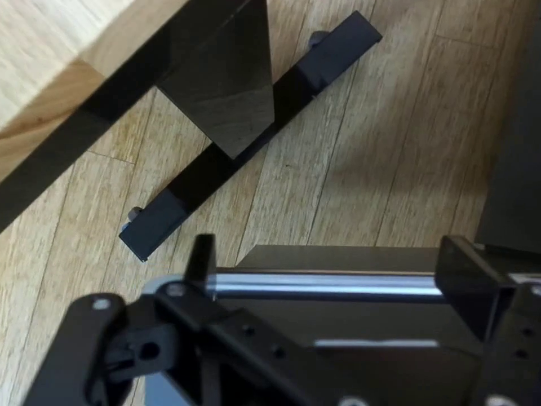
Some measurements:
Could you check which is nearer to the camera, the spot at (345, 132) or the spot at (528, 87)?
spot at (528, 87)
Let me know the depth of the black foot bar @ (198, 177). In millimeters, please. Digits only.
879
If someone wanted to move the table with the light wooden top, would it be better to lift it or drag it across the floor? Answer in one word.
Lift
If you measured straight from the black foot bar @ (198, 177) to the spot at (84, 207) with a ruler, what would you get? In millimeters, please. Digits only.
278
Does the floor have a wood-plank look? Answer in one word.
Yes
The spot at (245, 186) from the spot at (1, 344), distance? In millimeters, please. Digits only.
672
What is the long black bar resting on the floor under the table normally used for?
It serves as a foot that keeps the table standing steady on the floor.
